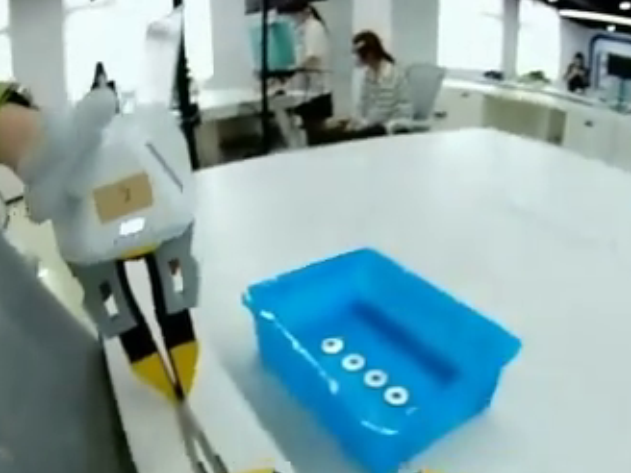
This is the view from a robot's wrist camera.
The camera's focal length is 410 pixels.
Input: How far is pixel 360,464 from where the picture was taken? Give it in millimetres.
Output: The depth is 209 mm.
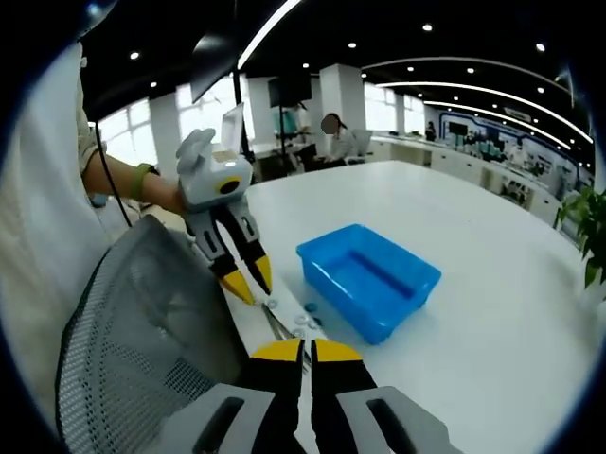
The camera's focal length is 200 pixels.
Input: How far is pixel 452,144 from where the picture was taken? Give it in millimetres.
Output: The depth is 3651 mm.
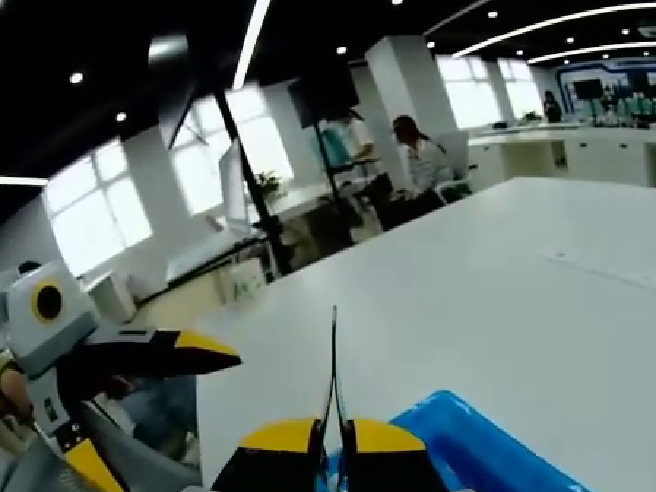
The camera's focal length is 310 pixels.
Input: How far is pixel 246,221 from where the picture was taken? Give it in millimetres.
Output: The depth is 753 mm.
